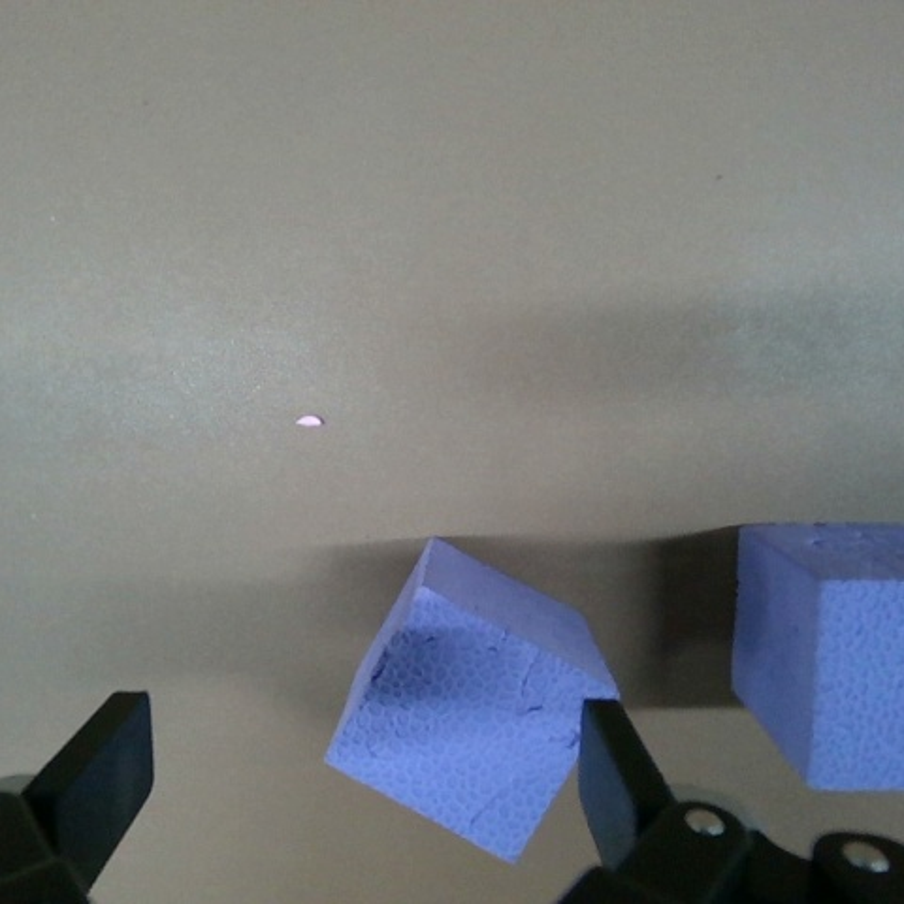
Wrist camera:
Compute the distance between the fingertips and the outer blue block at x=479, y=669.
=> Around 4.3 cm
